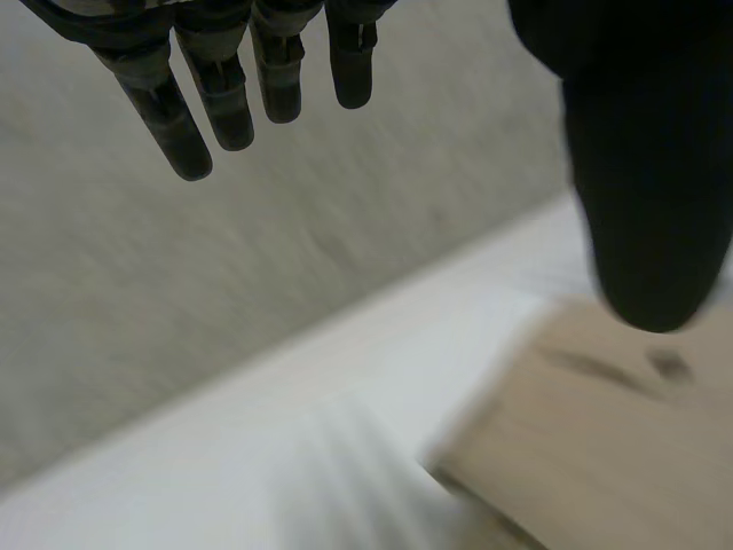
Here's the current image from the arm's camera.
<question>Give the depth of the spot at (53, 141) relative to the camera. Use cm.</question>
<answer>About 52.8 cm.</answer>
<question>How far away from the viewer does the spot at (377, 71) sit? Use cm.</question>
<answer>About 65.2 cm.</answer>
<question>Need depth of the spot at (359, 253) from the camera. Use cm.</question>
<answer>About 69.9 cm.</answer>
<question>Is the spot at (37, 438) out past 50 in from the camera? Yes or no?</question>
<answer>No.</answer>
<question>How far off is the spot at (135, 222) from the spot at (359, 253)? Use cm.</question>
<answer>About 31.3 cm.</answer>
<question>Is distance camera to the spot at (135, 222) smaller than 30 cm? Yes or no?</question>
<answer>No.</answer>
